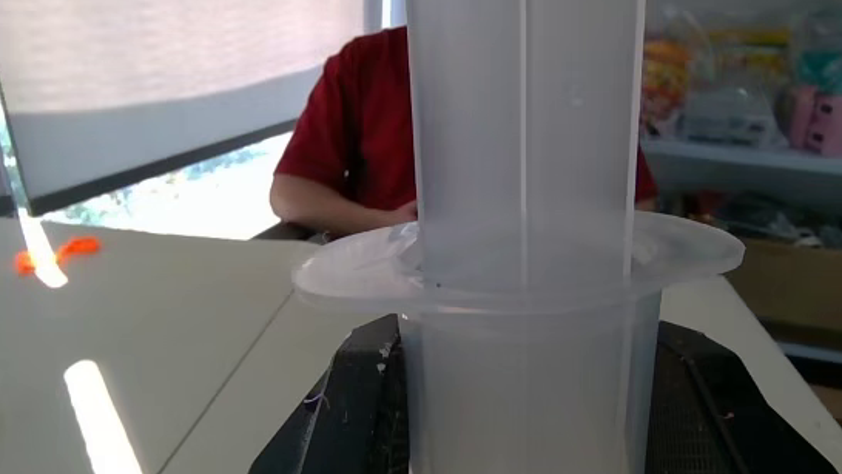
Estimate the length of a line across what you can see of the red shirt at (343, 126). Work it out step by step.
Physical span ~ 23.7 cm
Edge pixels: (339, 53), (347, 196)
Span in the image = sqrt((347 - 339)**2 + (196 - 53)**2) = 143 px
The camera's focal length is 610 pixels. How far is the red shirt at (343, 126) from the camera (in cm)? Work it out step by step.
Distance from the camera = focal length * physical span / span in the image = 610 * 23.7 / 143 = 101.1 cm
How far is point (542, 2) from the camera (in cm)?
7.2
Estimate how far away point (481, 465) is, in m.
0.086
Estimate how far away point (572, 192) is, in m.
0.077
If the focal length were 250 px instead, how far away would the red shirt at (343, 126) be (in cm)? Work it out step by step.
Distance from the camera = focal length * physical span / span in the image = 250 * 23.7 / 143 = 41.4 cm
